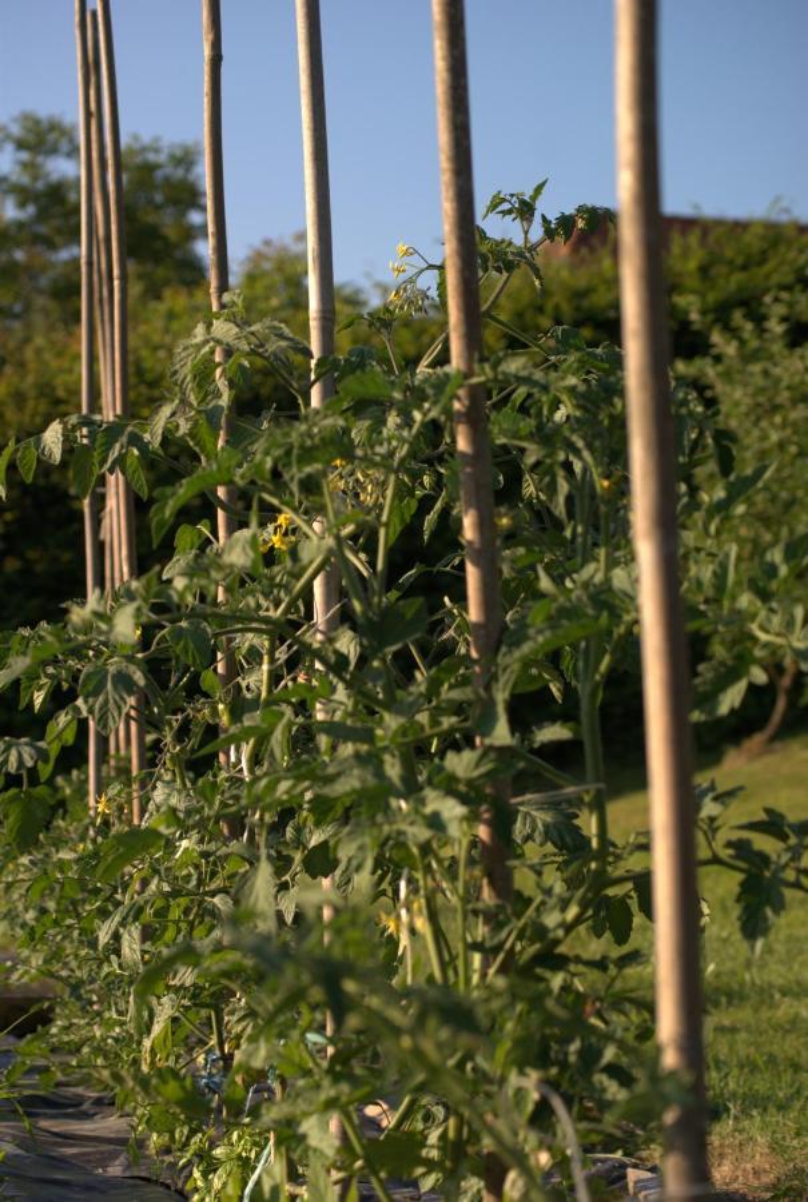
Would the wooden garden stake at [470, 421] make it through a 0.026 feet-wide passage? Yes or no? No
